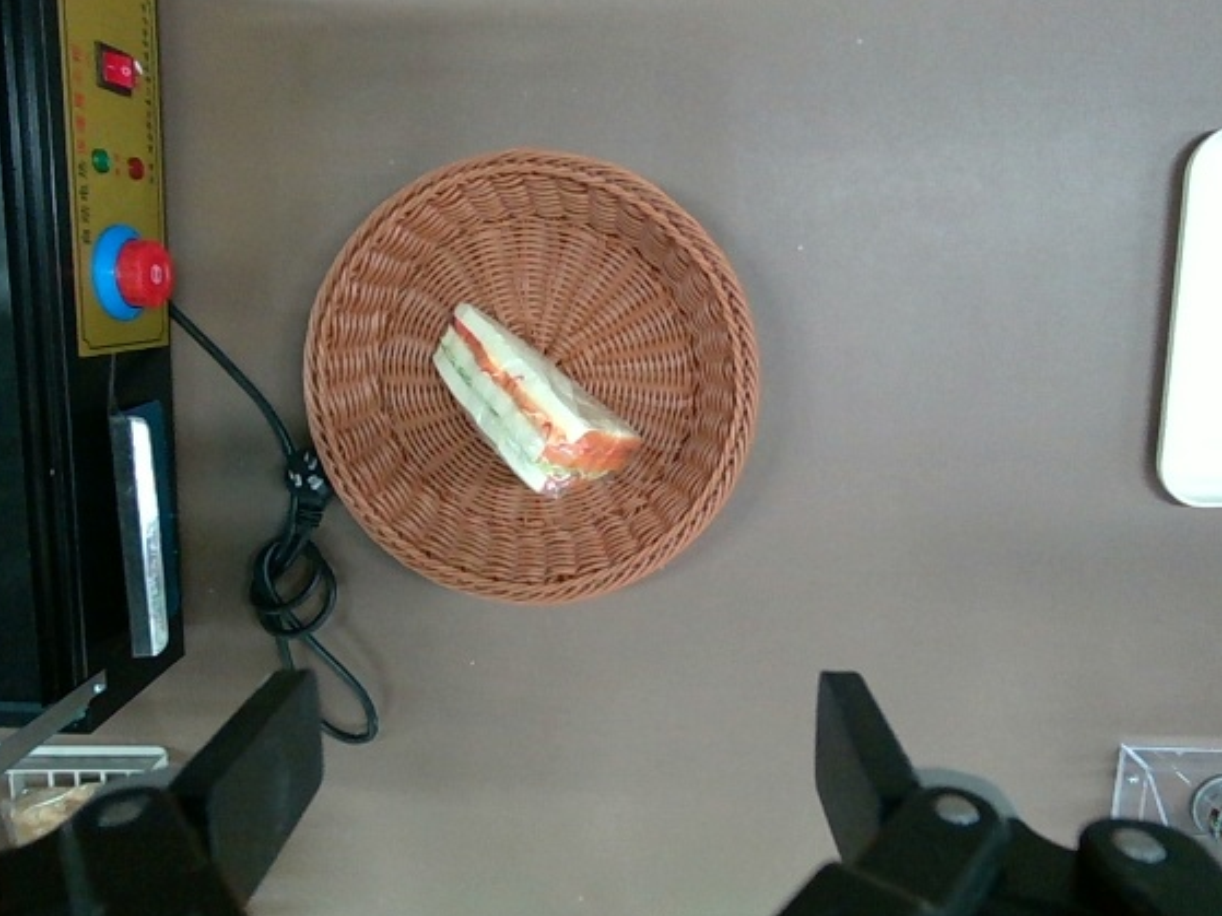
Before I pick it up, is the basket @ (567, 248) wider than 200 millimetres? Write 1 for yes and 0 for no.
1

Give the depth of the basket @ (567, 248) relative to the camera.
approximately 56.9 centimetres

